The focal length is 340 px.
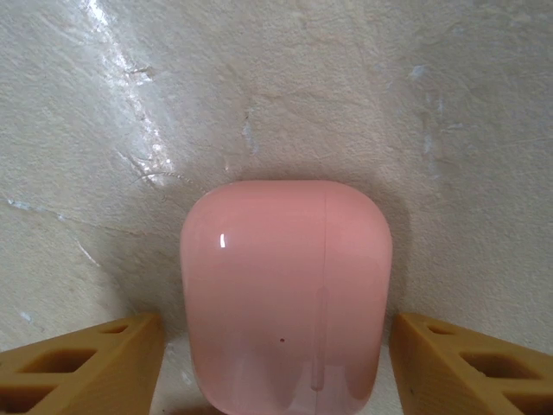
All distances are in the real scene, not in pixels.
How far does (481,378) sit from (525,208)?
4.2 centimetres

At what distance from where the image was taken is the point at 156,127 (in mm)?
77

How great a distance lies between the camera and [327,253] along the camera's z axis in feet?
0.22

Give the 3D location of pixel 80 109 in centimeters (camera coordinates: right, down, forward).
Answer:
(-4.4, -2.2, 7.6)

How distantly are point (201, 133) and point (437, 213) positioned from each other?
0.192ft

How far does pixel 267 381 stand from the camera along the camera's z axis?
0.07 meters

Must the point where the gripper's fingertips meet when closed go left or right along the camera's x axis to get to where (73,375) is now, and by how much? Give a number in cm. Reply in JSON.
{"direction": "left", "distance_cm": 3.7}

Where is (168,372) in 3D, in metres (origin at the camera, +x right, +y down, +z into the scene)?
(-0.032, 0.050, 0.102)

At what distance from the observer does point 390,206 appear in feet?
0.27

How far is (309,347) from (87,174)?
0.214 feet

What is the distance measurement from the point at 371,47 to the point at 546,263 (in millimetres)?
69

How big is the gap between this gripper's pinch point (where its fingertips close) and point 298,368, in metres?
0.02

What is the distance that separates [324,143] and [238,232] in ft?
0.09

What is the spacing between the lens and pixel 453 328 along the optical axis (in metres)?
0.08

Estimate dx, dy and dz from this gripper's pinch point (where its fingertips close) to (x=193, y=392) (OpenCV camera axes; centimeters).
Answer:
(-2.6, 2.4, 1.1)

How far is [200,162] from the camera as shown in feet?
0.26

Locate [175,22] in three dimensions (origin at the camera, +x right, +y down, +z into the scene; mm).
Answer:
(-20, -37, 69)

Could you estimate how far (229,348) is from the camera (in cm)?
7.3

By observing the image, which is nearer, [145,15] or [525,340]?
[145,15]

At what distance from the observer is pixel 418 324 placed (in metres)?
0.08

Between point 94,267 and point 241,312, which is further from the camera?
point 94,267

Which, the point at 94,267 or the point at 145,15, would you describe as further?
the point at 94,267

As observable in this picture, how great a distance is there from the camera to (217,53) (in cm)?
7.1

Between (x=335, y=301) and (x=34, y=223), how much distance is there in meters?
0.08

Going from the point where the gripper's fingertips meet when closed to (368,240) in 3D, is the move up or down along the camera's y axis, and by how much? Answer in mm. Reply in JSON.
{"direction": "up", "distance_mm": 27}
